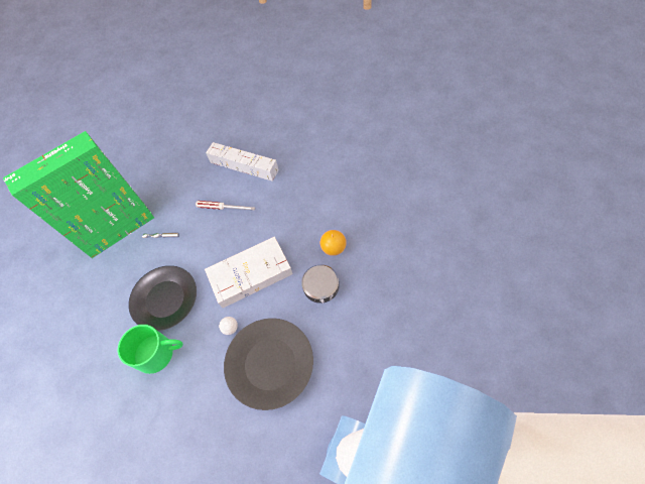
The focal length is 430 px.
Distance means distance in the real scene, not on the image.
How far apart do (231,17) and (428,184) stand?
967 mm

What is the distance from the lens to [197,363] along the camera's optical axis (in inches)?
36.98

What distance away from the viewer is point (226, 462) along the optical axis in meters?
0.842

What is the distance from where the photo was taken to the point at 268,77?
1.354 m

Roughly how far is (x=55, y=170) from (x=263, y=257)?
1.514 ft

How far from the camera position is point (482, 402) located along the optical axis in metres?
0.241

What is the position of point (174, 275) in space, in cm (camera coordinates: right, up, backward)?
(-35.8, -8.2, -103.4)

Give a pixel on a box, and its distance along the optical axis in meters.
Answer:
(248, 272), 0.992 meters

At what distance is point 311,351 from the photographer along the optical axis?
909 millimetres

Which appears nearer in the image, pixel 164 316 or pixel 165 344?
pixel 165 344

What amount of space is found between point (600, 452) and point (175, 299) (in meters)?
0.913

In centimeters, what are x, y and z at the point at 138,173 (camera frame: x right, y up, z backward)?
(-52.0, 19.2, -120.8)

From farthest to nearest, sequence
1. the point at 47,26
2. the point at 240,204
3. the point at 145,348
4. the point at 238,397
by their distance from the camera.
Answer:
the point at 47,26 > the point at 240,204 > the point at 145,348 > the point at 238,397

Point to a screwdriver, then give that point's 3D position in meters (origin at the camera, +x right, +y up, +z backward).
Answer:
(219, 206), at (-0.269, 0.093, -1.113)

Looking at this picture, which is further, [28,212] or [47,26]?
[47,26]

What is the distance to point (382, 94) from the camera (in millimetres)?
1279

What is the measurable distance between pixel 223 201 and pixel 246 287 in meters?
0.286

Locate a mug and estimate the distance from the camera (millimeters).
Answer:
[144, 346], 963 millimeters

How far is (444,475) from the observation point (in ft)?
0.733

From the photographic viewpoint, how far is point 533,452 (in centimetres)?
24.8

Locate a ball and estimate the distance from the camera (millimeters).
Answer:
[228,326], 934 millimeters
